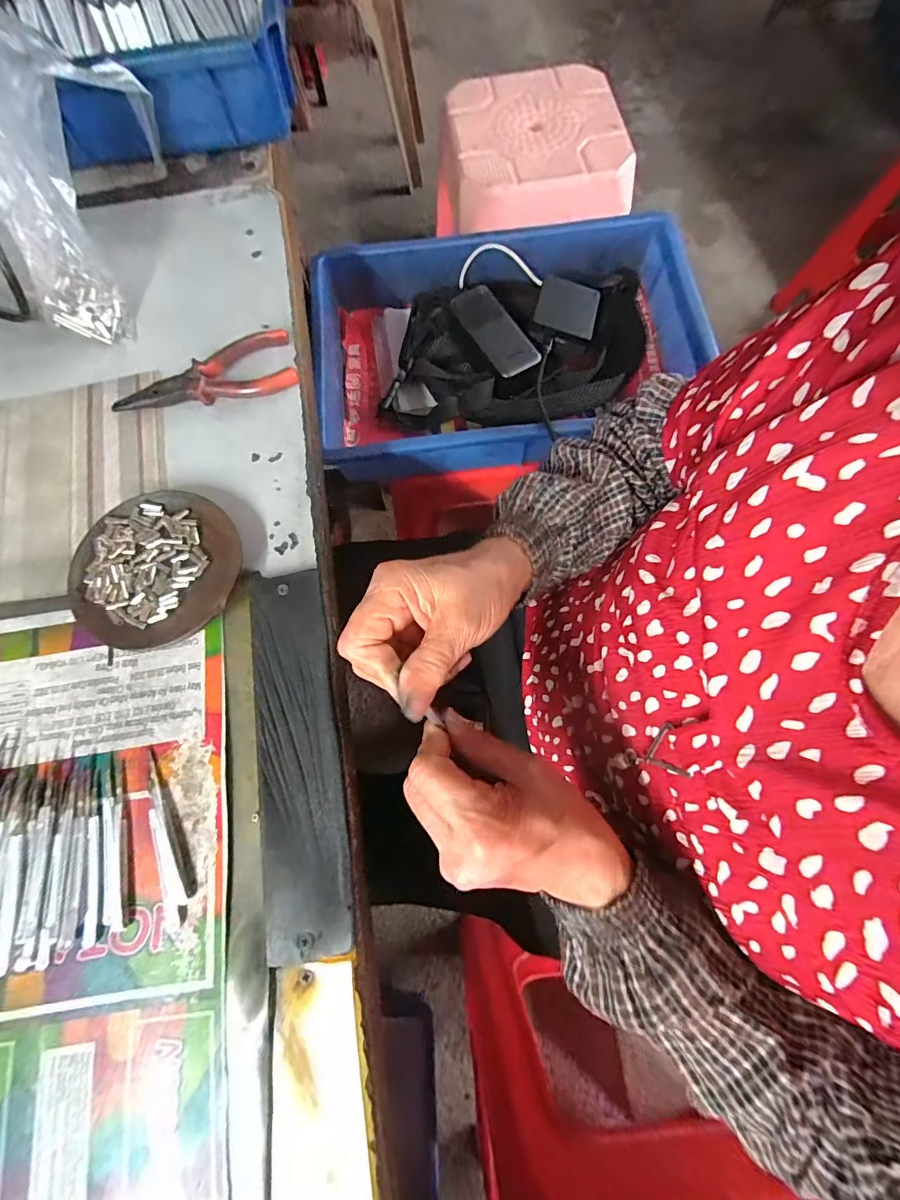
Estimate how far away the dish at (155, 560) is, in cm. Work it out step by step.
Edges: (69, 567), (241, 567)
True size parallel to the image plane ≈ 12.2 cm
Apparent size = 241 - 69 = 172 px
Focal length ≈ 430 px
Depth = focal length × true size / apparent size = 430 × 12.2 / 172 = 30.5 cm
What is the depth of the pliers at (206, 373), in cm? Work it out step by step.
Edges: (133, 410), (292, 365)
True size parallel to the image plane ≈ 13.5 cm
Apparent size = √((292 - 133)² + (410 - 365)²) = 165 px
Depth = focal length × true size / apparent size = 430 × 13.5 / 165 = 35.2 cm
